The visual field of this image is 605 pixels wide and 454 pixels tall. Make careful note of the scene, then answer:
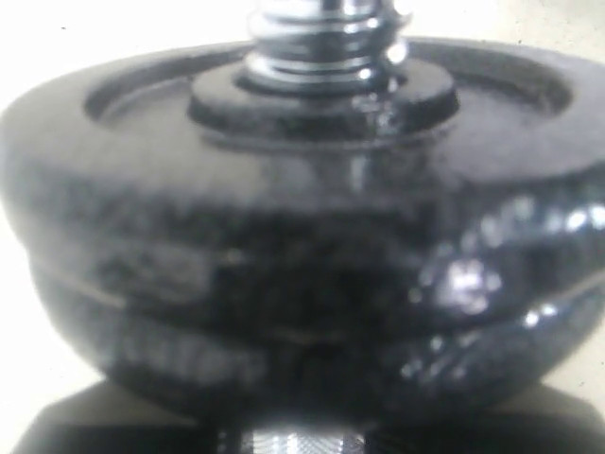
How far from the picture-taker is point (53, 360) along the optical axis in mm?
254

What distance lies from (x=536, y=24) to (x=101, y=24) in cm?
22.3

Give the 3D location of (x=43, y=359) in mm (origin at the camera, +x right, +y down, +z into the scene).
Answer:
(-140, 84, 255)

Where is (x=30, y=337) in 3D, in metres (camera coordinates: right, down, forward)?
(-0.148, 0.072, 0.258)

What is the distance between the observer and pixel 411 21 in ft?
0.736

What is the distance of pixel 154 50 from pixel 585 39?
0.690 ft

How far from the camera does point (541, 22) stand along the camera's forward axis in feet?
0.705

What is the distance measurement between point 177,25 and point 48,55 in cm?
7.8

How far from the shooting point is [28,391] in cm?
25.6

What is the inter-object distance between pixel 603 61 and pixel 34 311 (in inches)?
12.21

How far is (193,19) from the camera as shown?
24.8 cm

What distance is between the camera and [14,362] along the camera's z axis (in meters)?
0.259

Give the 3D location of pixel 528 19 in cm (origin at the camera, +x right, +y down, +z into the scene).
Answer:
(10.5, -8.6, 21.6)

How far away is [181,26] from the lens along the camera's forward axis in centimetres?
24.9

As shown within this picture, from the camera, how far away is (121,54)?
0.838 feet

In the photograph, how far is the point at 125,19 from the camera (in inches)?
10.08
